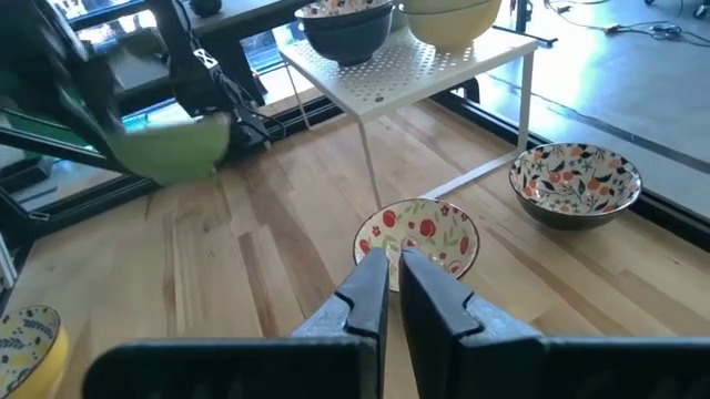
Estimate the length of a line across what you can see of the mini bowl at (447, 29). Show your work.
Real size: about 9.0 cm
Edge pixels: (410, 28), (491, 24)
Size in pixels = sqrt((491 - 410)^2 + (28 - 24)^2) = 81 px
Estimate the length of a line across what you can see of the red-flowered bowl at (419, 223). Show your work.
Real size: about 12.3 cm
Edge pixels: (353, 255), (476, 229)
Size in pixels = sqrt((476 - 353)^2 + (255 - 229)^2) = 126 px
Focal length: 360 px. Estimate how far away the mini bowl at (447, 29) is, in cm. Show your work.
Distance = focal length * real size / size in pixels = 360 * 9.0 / 81 = 40.0 cm
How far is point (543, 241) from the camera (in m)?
0.387
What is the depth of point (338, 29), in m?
0.402
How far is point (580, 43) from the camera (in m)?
2.737
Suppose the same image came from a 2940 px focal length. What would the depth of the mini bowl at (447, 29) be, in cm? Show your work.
Distance = focal length * real size / size in pixels = 2940 * 9.0 / 81 = 326.7 cm
